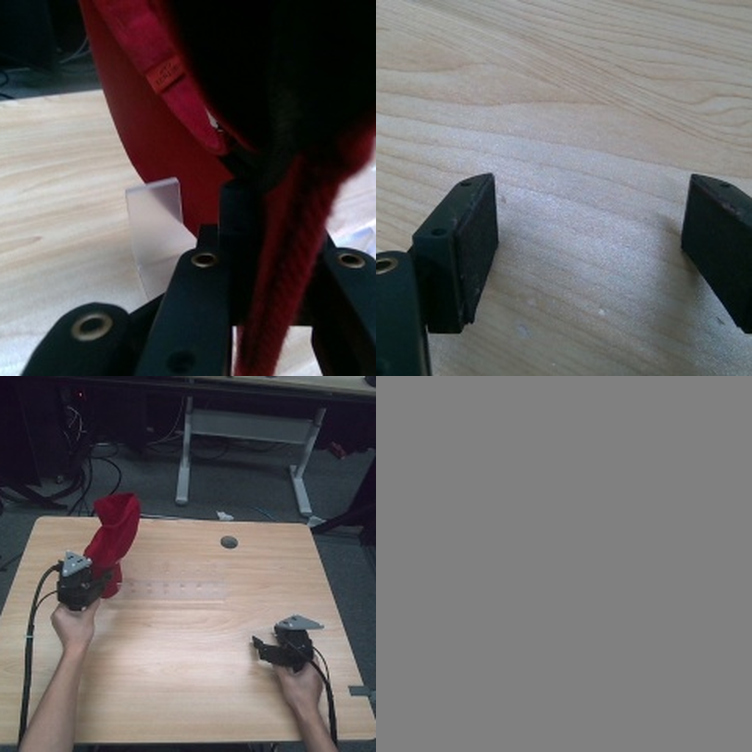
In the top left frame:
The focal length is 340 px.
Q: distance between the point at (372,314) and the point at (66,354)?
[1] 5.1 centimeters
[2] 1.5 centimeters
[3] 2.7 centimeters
[1]
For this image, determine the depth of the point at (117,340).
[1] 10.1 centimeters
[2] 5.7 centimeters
[2]
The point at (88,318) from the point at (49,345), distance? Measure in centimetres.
0.7 centimeters
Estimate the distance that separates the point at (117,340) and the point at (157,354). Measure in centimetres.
0.9 centimeters
